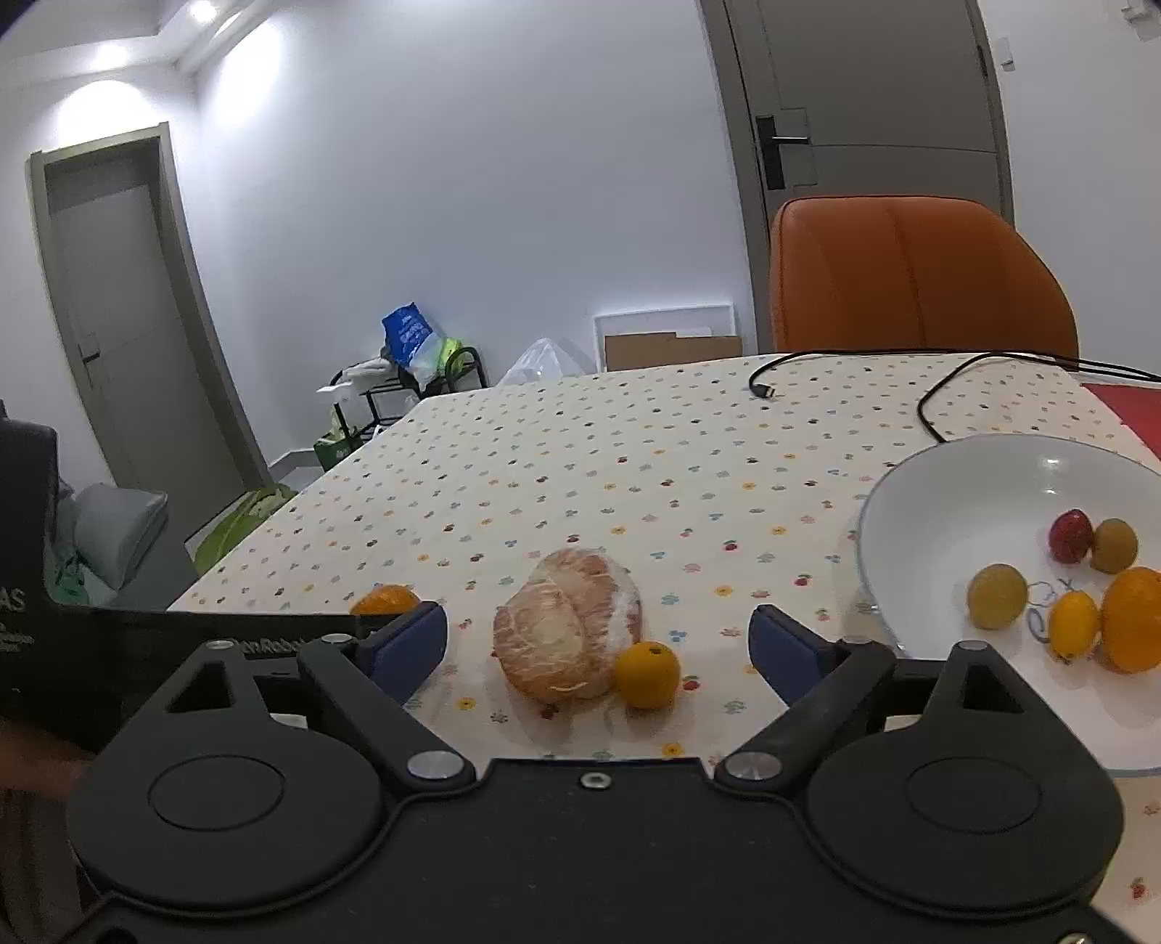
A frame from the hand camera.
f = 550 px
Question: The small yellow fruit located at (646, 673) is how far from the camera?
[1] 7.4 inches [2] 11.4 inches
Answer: [1]

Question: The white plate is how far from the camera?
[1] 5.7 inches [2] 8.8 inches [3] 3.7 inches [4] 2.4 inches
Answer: [2]

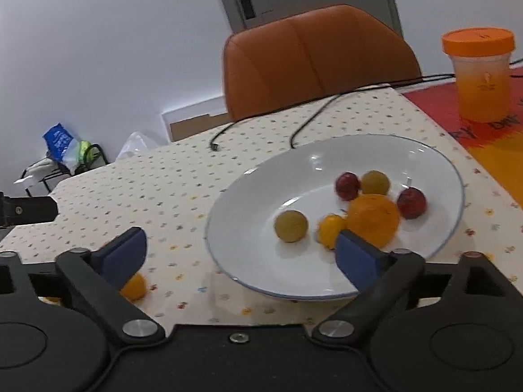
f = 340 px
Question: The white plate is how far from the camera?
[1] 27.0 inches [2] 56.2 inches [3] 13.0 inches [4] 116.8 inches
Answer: [3]

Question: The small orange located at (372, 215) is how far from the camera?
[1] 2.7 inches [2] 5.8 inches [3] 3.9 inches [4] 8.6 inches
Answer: [4]

